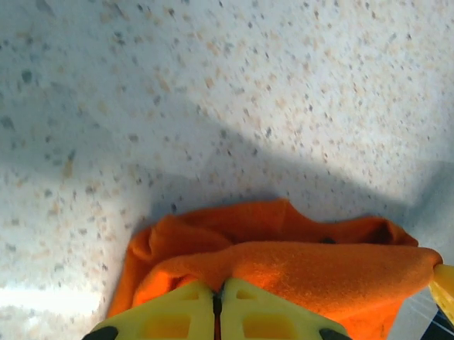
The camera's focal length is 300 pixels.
- If you want to line up with the cloth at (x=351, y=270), is it a left or a right move?
- Right
